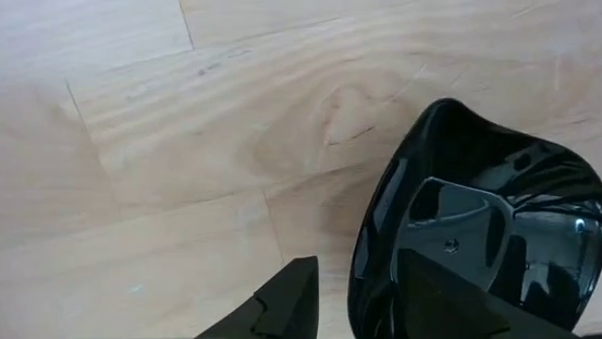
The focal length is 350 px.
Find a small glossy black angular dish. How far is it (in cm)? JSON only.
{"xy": [489, 203], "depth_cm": 10.8}
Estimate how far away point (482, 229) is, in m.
0.110
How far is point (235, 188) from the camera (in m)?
0.122
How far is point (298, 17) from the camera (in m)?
0.108
